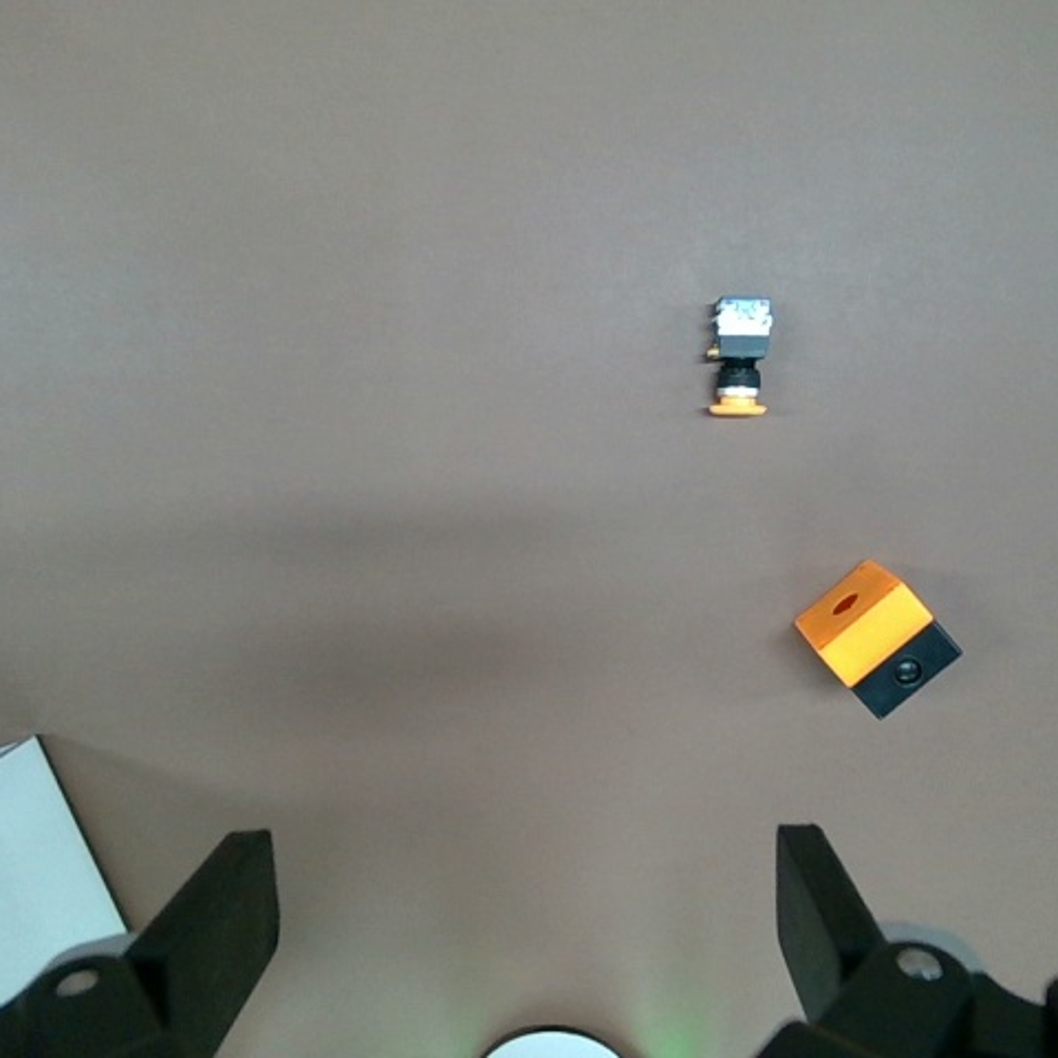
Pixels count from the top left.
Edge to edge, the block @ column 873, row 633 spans 72 millimeters.
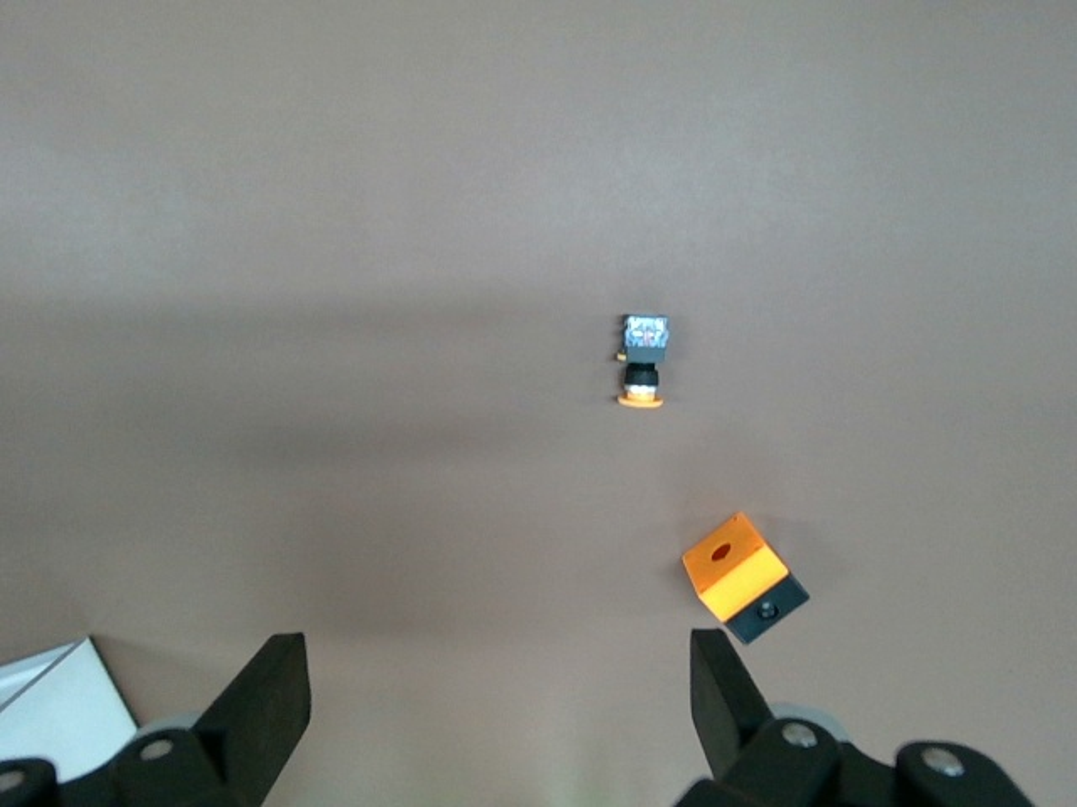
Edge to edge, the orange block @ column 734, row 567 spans 72 millimeters.
